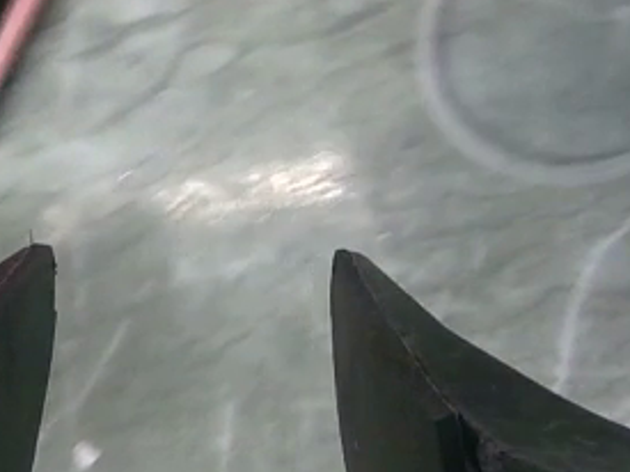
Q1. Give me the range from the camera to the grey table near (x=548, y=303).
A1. 24.4 cm.

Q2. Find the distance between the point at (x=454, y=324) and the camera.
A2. 25.1 cm, roughly.

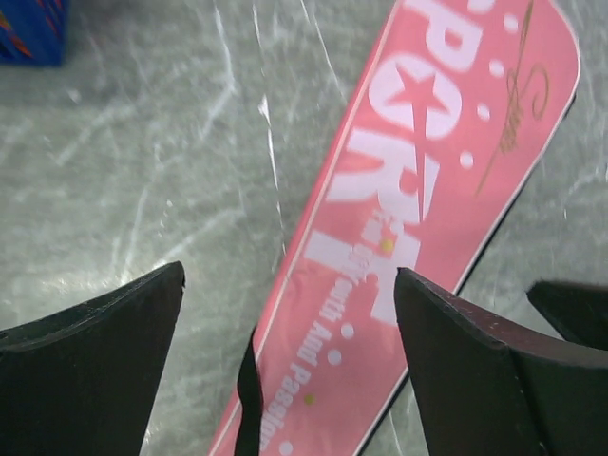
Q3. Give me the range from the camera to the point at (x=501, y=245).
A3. 40.4 cm.

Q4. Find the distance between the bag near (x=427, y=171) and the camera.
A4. 36.7 cm, roughly.

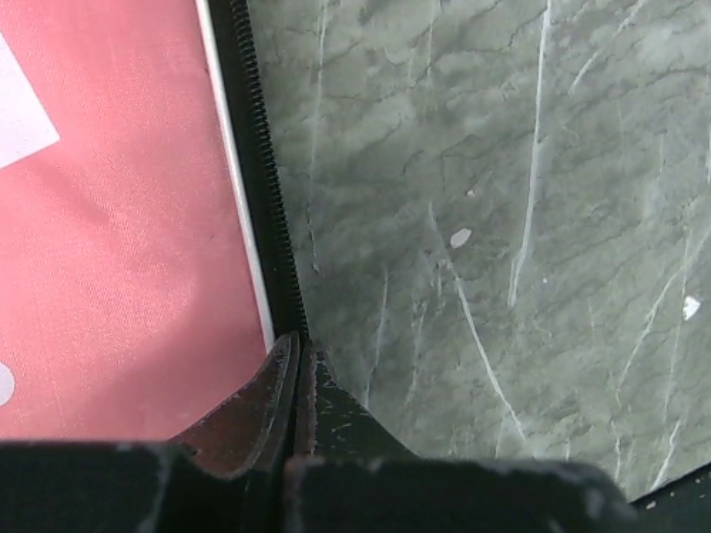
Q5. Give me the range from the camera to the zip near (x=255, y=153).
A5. 16.6 cm.

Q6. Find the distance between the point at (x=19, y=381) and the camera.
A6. 15.7 cm, roughly.

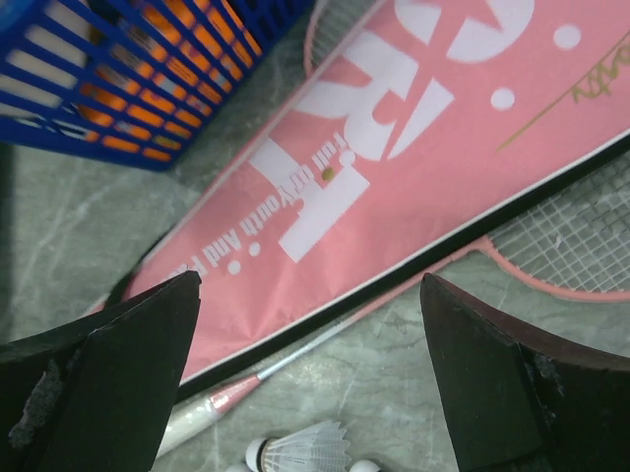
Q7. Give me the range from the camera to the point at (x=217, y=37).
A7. 29.6 cm.

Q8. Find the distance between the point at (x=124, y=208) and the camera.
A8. 39.3 cm, roughly.

